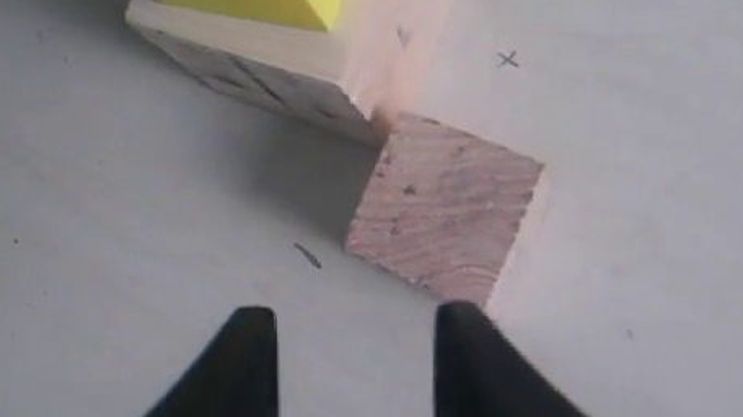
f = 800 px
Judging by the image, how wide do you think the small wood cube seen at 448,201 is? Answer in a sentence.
The small wood cube seen at 448,201 has a width of 0.048 m.
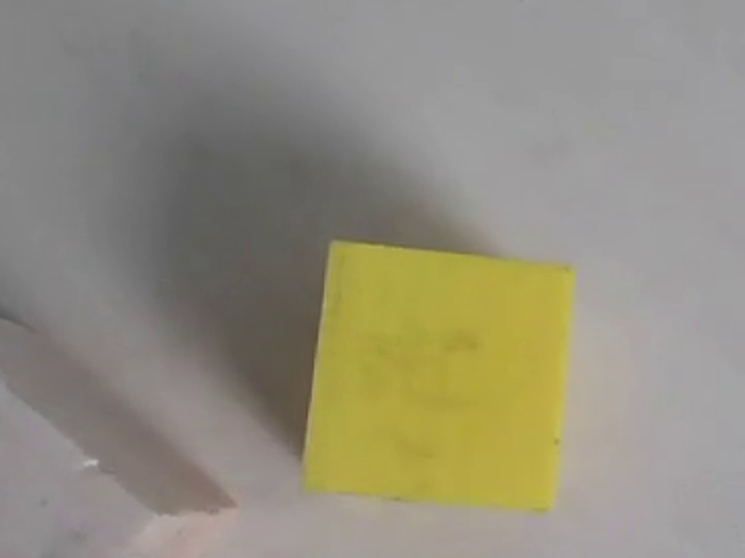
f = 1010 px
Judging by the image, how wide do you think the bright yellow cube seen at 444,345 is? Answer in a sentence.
The bright yellow cube seen at 444,345 has a width of 0.057 m.
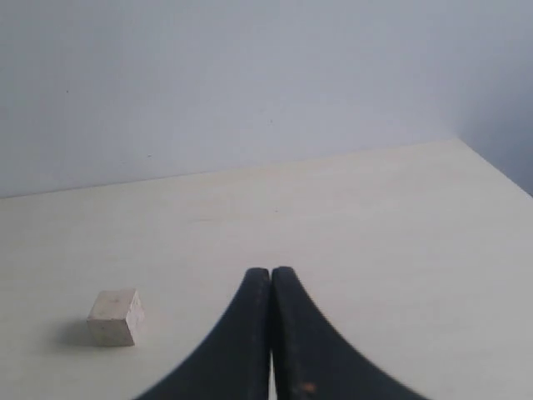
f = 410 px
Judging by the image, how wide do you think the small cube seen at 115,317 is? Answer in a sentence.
The small cube seen at 115,317 has a width of 0.056 m.
